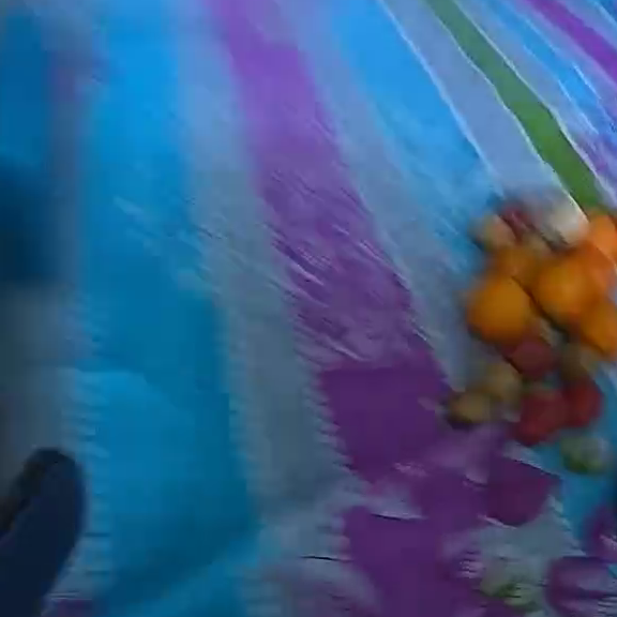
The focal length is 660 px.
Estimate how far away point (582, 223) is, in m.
0.433
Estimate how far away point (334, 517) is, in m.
0.286
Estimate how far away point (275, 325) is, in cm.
35.9
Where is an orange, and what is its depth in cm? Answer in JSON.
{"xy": [500, 313], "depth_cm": 36.3}
